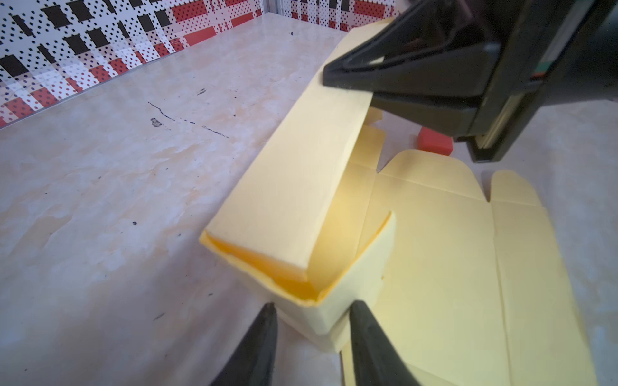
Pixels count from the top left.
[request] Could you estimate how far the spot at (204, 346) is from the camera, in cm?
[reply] roughly 13.8 centimeters
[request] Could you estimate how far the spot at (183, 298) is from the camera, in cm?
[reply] roughly 15.4 centimeters
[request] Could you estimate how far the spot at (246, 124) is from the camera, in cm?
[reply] roughly 26.7 centimeters
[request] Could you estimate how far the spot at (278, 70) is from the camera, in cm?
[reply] roughly 34.7 centimeters
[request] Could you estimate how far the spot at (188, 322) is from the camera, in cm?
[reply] roughly 14.6 centimeters
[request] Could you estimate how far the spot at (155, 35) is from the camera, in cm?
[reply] roughly 40.6 centimeters
